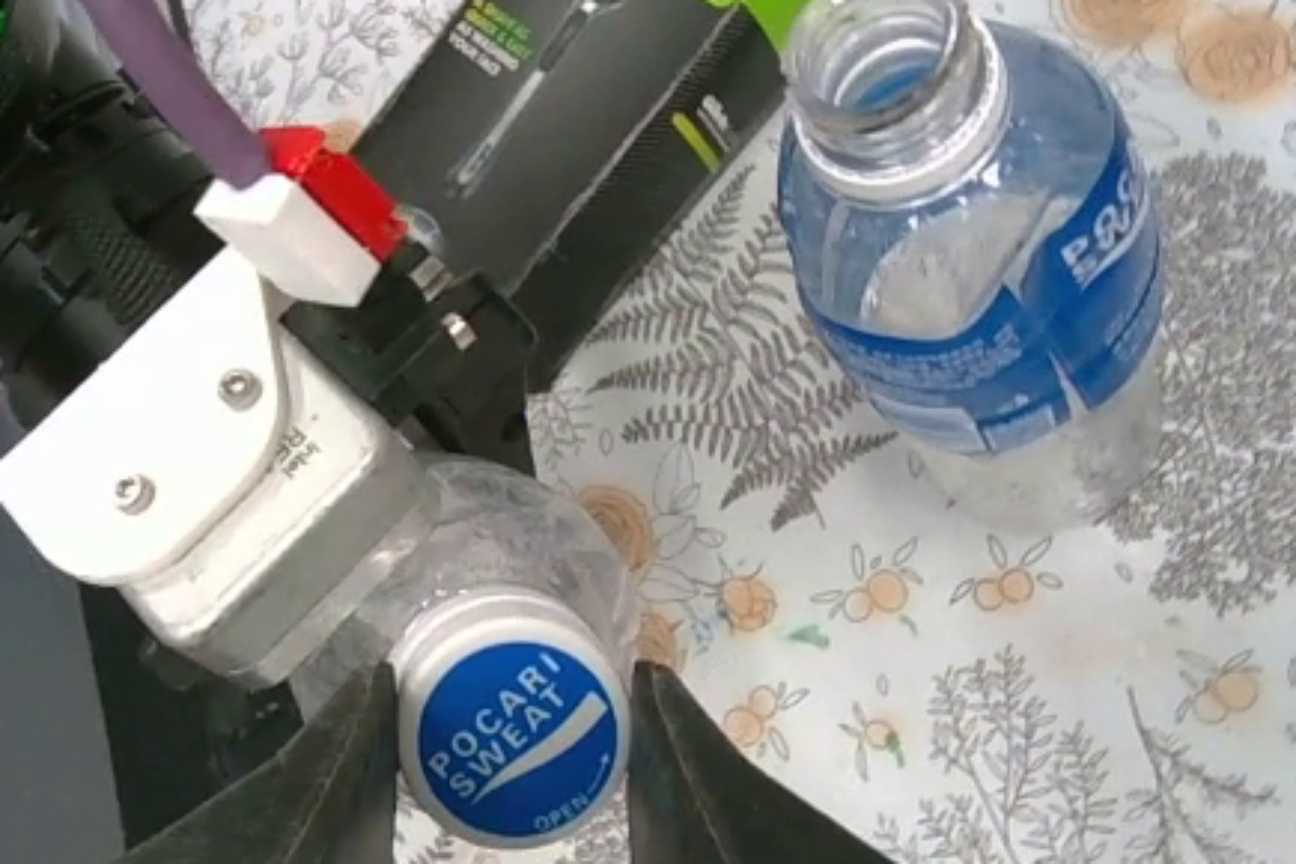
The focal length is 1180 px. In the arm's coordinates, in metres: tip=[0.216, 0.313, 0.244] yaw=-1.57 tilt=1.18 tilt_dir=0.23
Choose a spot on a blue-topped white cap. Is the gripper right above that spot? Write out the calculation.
Blue-topped white cap: at (516, 734)
Going straight down, the gripper lands at: (517, 690)
Gap right in the picture ≈ 0.003 m
Gap up in the picture ≈ -0.006 m
Picture right, in the arm's axes = (cos(yaw), sin(yaw)) = (cos(-1.57), sin(-1.57)) = (0.001, -1.000)
Picture up, in the arm's axes = (-sin(yaw), cos(yaw)) = (1.000, 0.001)
Move = gap right × picture right + gap up × picture up = 0.003 × (0.001, -1.000) + (-0.006) × (1.000, 0.001) = (-0.006, -0.003) m
New position = tip + move = (0.216, 0.313) + (-0.006, -0.003) = (0.210, 0.310) m
Distance to move = √((-0.006)² + (-0.003)²) = 0.007 m
Lined up (within 0.02 m)? 0.007 < 0.02, so yes
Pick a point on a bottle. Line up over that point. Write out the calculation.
Bottle: at (966, 216)
Going straight down, the gripper lands at: (517, 690)
Gap right in the picture ≈ 0.054 m
Gap up in the picture ≈ 0.077 m
Picture right, in the arm's axes = (cos(yaw), sin(yaw)) = (cos(-1.57), sin(-1.57)) = (0.001, -1.000)
Picture up, in the arm's axes = (-sin(yaw), cos(yaw)) = (1.000, 0.001)
Move = gap right × picture right + gap up × picture up = 0.054 × (0.001, -1.000) + 0.077 × (1.000, 0.001) = (0.077, -0.054) m
New position = tip + move = (0.216, 0.313) + (0.077, -0.054) = (0.293, 0.259) m
Distance to move = √(0.077² + (-0.054)²) = 0.094 m
Lined up before the move (within 0.02 m)? 0.094 ≥ 0.02, so no
